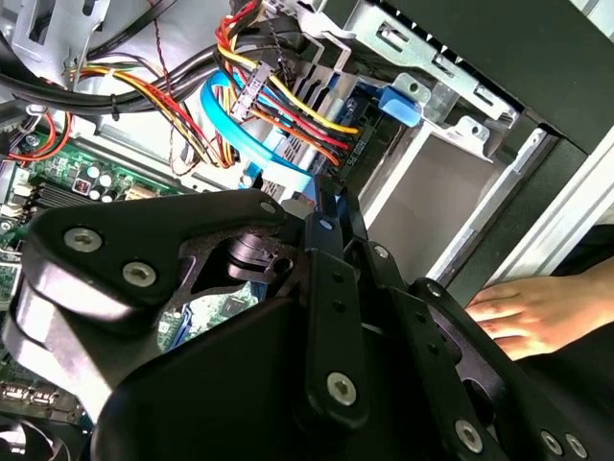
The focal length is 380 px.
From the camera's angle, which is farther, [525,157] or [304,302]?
[525,157]

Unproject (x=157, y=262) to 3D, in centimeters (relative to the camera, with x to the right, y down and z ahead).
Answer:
(-2.9, 0.7, 7.4)

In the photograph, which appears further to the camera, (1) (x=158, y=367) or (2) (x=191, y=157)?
(2) (x=191, y=157)

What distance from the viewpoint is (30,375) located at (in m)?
0.345

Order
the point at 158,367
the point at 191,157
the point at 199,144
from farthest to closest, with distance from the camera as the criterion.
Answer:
the point at 191,157
the point at 199,144
the point at 158,367

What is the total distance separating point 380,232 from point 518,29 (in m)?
0.169

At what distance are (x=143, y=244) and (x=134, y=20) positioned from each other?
0.244 metres

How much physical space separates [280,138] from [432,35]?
115 mm

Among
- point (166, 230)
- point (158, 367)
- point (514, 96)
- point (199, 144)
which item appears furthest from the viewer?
point (199, 144)

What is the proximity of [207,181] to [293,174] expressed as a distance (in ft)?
0.565

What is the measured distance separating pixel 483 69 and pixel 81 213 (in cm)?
13.9

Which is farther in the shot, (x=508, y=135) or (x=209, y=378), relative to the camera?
(x=508, y=135)

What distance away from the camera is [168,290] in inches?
2.77

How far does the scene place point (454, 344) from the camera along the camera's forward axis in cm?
10.8

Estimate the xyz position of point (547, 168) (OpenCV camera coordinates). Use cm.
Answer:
(10.5, -2.6, 16.3)

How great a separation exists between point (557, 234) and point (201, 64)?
0.402m

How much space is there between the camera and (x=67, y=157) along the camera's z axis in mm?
272

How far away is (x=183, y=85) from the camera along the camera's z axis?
0.225m

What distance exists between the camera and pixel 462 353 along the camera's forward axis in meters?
0.104

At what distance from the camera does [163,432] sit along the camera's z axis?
2.09 inches

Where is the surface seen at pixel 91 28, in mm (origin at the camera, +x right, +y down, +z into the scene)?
(-117, -109, 205)

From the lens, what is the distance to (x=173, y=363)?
0.208 ft

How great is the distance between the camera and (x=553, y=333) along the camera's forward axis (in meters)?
0.392
